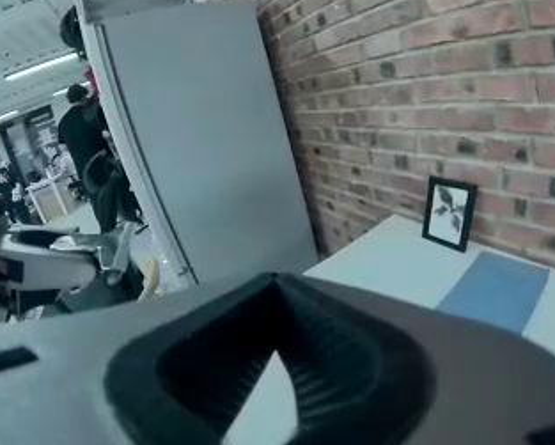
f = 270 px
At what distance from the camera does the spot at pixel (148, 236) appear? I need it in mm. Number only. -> 2965
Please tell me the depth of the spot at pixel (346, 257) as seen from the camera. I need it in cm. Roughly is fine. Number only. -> 66
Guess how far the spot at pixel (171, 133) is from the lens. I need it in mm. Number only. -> 741
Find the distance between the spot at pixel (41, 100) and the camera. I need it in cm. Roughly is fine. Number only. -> 354
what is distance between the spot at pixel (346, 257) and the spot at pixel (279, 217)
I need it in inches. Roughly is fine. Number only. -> 16
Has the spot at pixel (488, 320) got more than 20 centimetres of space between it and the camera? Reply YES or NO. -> YES.
